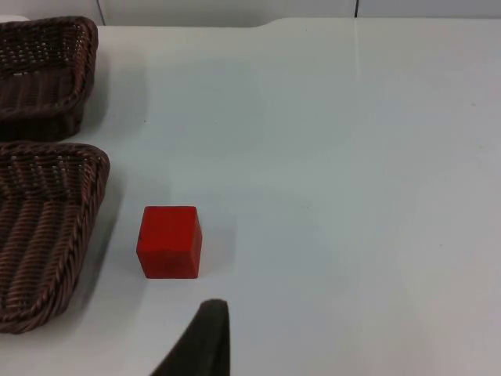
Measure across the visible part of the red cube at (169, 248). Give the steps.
True size ≈ 6.6 cm
Edge pixels: (169, 207), (169, 277)
Size in pixels = 277 − 207 = 70 px
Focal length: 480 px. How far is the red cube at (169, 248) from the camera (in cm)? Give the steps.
Distance from the camera = focal length × true size ÷ size in pixels = 480 × 6.6 ÷ 70 = 45.3 cm
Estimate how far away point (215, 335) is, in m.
0.094
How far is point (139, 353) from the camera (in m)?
0.403
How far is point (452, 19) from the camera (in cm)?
70.5
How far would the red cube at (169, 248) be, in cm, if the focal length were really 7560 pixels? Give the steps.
Distance from the camera = focal length × true size ÷ size in pixels = 7560 × 6.6 ÷ 70 = 712.8 cm
